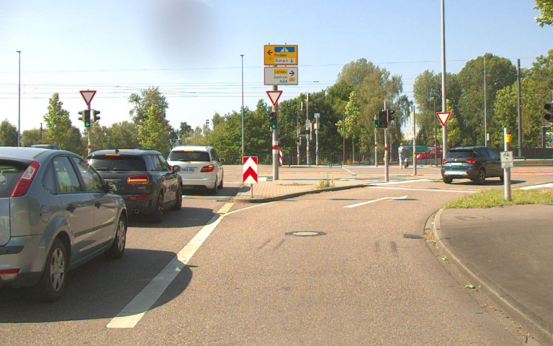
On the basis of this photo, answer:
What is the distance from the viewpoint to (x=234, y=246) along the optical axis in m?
10.1

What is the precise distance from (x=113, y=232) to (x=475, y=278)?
4567 millimetres

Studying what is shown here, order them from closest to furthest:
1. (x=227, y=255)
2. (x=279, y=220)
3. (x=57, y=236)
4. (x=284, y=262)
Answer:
(x=57, y=236)
(x=284, y=262)
(x=227, y=255)
(x=279, y=220)

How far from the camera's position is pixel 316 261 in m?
8.67

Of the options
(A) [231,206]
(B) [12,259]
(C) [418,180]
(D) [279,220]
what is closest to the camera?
(B) [12,259]

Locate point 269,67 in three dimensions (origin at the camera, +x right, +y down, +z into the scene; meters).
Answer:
(-0.36, -5.20, 32.56)

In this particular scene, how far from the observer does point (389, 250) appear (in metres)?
9.56

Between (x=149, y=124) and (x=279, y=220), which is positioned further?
(x=149, y=124)

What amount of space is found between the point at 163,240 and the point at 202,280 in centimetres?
343

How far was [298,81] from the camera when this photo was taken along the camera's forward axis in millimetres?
32759

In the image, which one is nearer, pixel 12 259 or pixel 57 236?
pixel 12 259

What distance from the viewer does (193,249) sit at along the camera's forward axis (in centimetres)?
983

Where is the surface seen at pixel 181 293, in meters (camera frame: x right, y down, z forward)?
(-1.01, 1.22, 6.80)

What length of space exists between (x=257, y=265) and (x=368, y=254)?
1.78m

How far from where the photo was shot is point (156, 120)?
74435 mm

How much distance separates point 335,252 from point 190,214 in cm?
616

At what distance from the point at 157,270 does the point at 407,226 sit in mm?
6019

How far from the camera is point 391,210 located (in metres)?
15.8

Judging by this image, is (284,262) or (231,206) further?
(231,206)

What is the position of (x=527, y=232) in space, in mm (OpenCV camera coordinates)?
(4067, 922, 10152)

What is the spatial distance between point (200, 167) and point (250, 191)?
185cm

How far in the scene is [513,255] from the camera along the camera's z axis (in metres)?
8.21

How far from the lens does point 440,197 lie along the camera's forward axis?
19996 mm
